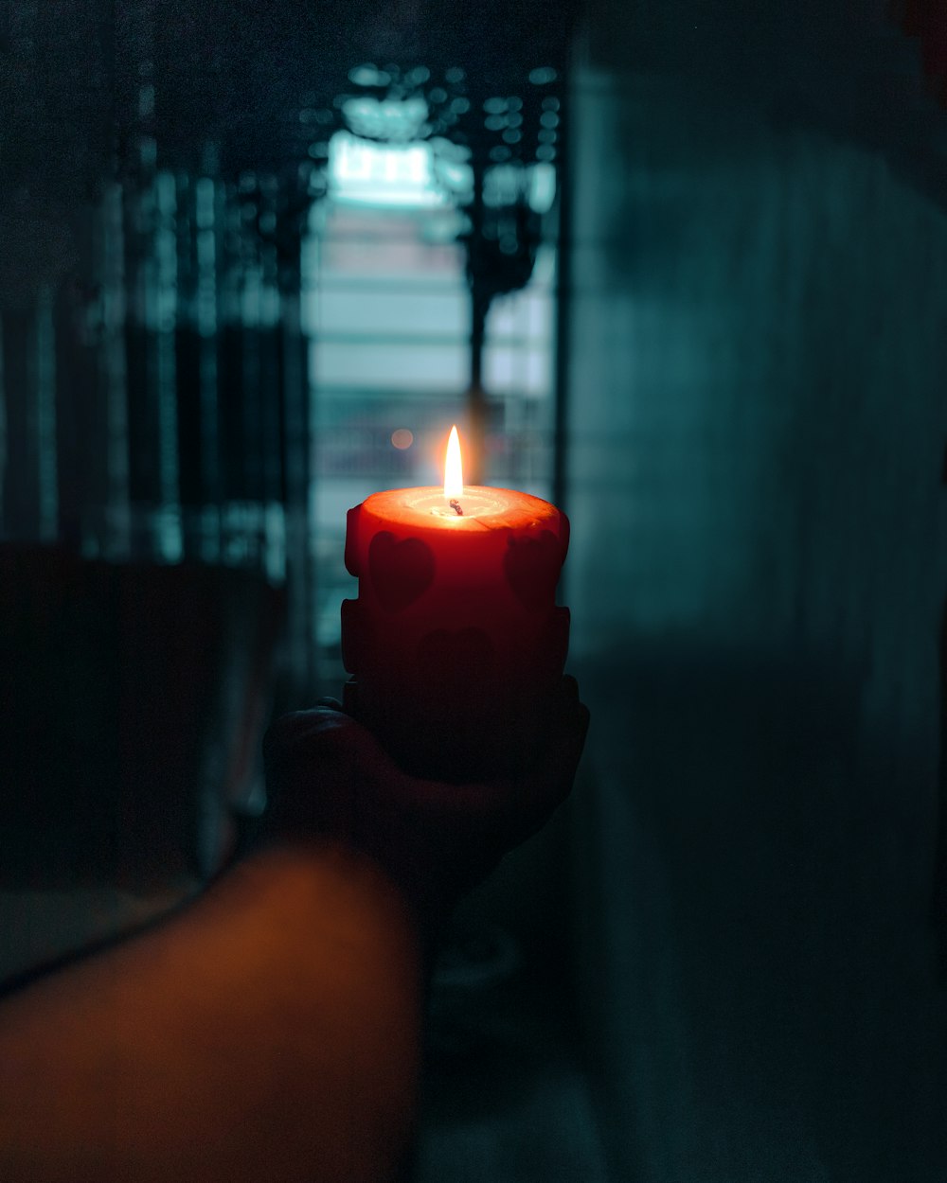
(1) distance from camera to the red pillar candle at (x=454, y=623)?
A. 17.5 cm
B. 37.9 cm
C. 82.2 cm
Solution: B
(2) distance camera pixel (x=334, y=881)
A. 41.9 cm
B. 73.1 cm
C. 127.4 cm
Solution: A
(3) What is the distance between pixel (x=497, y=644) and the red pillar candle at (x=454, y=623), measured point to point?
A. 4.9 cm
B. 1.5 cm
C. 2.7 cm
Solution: B
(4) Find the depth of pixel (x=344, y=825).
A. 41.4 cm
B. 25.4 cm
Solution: A
